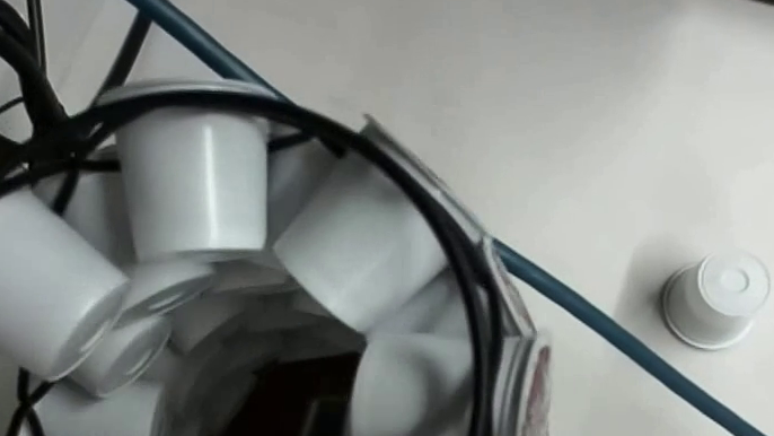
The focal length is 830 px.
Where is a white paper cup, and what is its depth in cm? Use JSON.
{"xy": [192, 151], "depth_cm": 21.6}
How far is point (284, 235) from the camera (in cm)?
22.7
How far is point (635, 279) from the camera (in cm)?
47.1
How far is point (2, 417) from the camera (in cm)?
47.4
